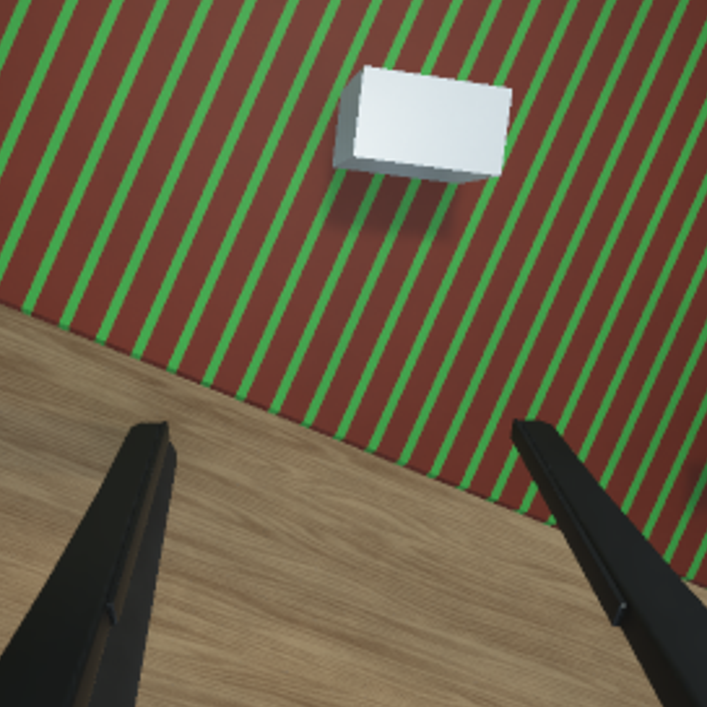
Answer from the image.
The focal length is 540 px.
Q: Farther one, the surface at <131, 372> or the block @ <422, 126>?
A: the surface at <131, 372>
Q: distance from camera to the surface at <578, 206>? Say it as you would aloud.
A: seven inches
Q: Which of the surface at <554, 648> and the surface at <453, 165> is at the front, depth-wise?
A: the surface at <453, 165>
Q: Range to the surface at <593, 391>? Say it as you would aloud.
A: seven inches
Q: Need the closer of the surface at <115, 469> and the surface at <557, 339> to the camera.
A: the surface at <115, 469>
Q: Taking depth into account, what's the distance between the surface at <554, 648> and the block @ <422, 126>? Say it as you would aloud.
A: fifty inches
